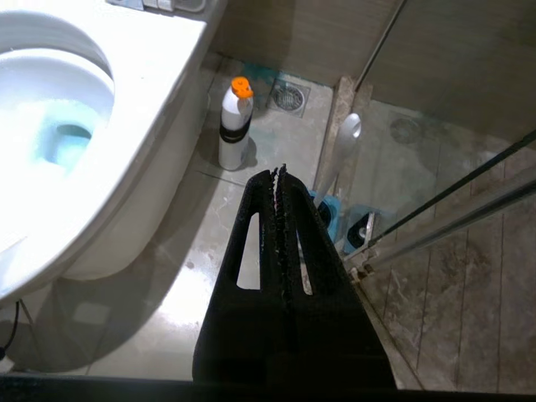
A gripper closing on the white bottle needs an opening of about 5.8 centimeters.
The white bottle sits 65.9 centimeters from the camera.
